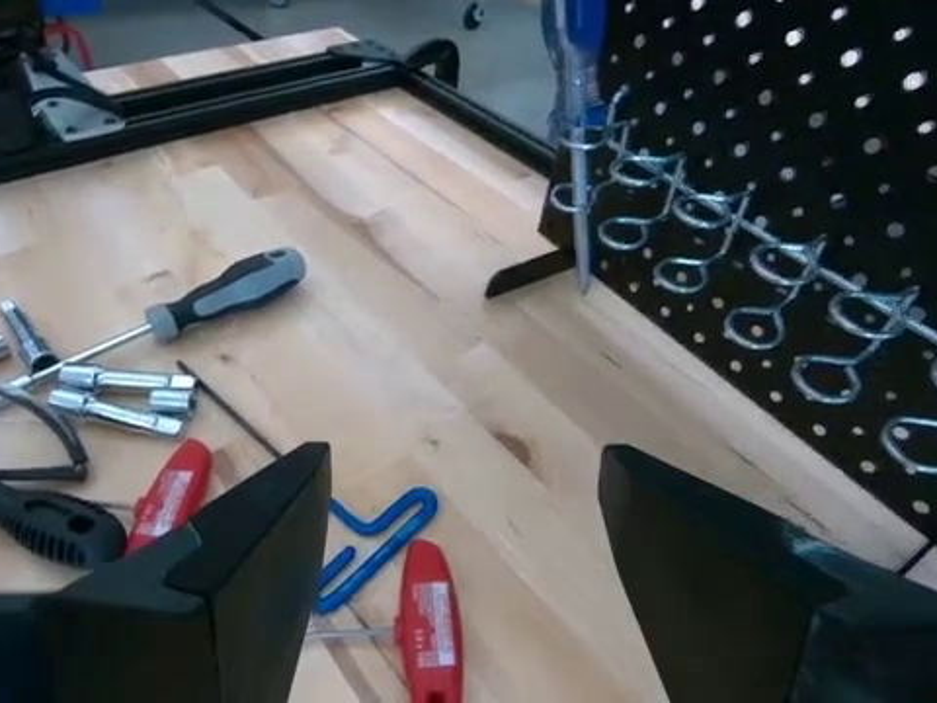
Relative to the TCP, is the handle at <61, 526> off to the right? True or false?
False
The blue hex key is the target. How far do I shift sideways and vertically to align? (Unit: mm)
5 to the left, 117 down
Is the grey-handled screwdriver at <270, 272> further left than the gripper is? True or false?
True
Seen from my wrist camera, is the handle at <61, 526> above or below my line, and how far? (Unit: mm)
106 down
